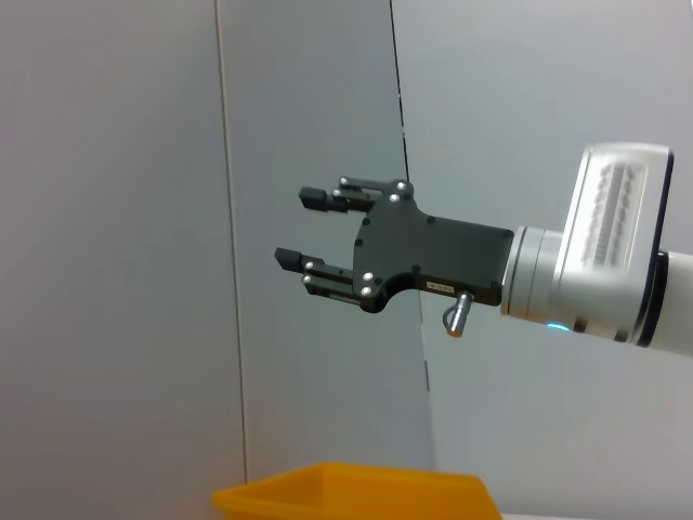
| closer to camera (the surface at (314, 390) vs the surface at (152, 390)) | The surface at (152, 390) |
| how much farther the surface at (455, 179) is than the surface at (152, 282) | 40cm |
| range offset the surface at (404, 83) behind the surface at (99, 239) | 49cm |
